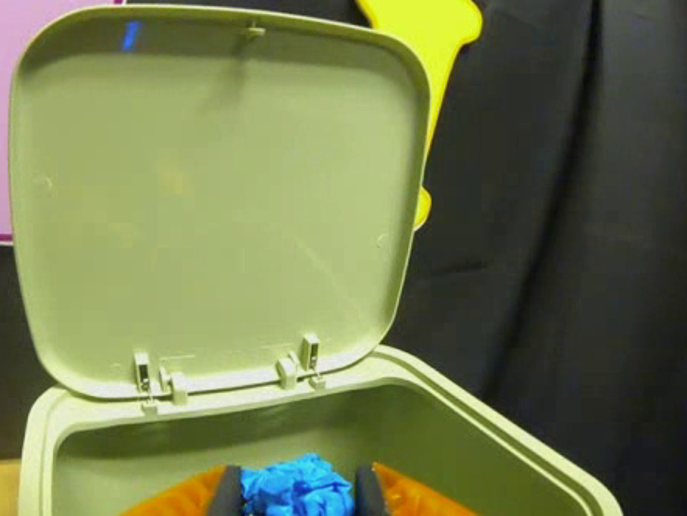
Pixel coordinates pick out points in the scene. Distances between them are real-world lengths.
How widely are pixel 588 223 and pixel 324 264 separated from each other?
0.602 metres

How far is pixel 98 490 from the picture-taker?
22.2cm

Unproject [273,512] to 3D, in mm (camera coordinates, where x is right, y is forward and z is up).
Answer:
(-18, 122, -79)

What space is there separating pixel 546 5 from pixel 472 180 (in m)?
0.319

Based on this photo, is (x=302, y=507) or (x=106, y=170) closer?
(x=302, y=507)

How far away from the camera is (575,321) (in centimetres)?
74.0

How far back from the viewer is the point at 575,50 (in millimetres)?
655

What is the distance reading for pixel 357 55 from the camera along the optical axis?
0.227m

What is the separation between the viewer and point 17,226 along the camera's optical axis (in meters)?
0.183

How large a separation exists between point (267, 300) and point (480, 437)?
0.131m

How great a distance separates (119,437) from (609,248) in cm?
71.3

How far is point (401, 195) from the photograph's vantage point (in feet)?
0.890

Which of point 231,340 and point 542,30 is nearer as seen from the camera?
point 231,340

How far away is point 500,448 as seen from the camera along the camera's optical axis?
0.211 metres

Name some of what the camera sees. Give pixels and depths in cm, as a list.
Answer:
- blue crumpled paper (298, 505): 12.3 cm
- pale green bin (555, 485): 18.2 cm

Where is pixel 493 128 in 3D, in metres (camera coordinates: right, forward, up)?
(0.185, 0.584, 0.178)

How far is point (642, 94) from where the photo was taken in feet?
2.084

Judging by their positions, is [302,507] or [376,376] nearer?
[302,507]
